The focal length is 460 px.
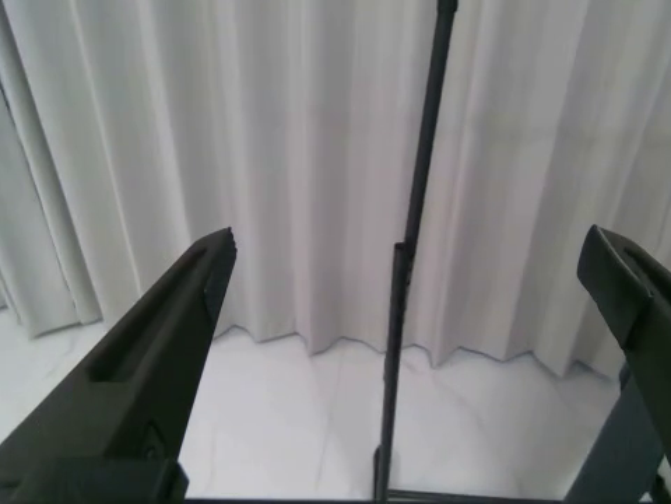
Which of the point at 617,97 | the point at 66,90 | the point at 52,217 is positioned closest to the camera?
the point at 617,97

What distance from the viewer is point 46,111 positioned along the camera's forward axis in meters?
1.241

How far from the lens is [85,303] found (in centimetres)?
159.4

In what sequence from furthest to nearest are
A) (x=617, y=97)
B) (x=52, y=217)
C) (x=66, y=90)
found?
(x=52, y=217), (x=66, y=90), (x=617, y=97)

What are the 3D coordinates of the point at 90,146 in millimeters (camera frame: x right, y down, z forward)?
(-678, -292, 1308)

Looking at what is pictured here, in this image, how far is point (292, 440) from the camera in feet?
4.029

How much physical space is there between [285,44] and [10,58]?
698 millimetres

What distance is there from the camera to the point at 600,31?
3.224 feet

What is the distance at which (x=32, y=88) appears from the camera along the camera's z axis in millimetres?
1205

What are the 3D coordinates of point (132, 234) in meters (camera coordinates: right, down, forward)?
(-0.610, -0.051, 1.416)

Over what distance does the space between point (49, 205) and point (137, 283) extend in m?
0.337

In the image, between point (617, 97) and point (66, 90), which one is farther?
point (66, 90)

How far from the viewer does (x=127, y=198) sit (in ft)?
4.460

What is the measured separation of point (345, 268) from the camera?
57.54 inches

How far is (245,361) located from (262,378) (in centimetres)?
9.7

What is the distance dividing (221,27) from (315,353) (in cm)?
99.6

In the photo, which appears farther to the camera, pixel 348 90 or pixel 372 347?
pixel 372 347

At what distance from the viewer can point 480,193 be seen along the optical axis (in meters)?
1.250

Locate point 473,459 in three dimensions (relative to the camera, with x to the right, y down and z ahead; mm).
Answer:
(366, 553, 1168)

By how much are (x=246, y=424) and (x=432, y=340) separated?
631 mm

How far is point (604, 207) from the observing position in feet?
3.847

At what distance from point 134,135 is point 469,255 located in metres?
1.012

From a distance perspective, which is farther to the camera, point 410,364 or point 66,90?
point 410,364
